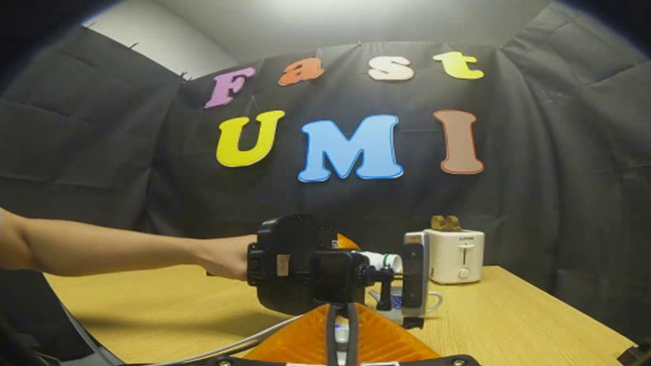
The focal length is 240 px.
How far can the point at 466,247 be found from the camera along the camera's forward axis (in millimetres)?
484

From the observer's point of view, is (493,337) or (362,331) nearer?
(362,331)

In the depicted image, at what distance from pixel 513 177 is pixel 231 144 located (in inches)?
44.32

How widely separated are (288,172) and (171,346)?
29.06 inches

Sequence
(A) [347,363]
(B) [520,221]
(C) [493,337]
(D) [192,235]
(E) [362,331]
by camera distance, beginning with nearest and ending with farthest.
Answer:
1. (A) [347,363]
2. (E) [362,331]
3. (C) [493,337]
4. (B) [520,221]
5. (D) [192,235]

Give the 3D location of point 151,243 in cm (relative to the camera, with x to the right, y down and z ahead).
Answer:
(-23.3, 7.7, 24.7)

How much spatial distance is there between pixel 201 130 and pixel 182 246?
900 millimetres

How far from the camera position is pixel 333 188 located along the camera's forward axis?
817 mm

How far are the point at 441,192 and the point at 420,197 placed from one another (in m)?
0.08

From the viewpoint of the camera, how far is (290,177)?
86.1 centimetres

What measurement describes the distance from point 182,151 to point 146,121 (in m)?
0.32

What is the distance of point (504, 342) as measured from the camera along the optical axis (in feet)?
0.58

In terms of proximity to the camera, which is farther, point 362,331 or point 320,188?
point 320,188

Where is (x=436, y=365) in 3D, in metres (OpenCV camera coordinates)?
(0.040, 0.068, 0.051)

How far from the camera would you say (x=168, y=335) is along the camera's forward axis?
214 millimetres

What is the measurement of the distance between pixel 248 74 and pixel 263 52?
0.50 m

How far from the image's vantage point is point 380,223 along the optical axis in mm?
757

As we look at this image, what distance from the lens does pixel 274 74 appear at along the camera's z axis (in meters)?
1.00

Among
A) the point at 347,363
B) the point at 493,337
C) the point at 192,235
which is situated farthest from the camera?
the point at 192,235

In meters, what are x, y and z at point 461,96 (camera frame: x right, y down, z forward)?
(0.537, -0.431, 0.781)

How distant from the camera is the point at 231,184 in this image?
914 millimetres

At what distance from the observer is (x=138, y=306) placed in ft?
0.93

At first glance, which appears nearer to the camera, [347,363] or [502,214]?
[347,363]
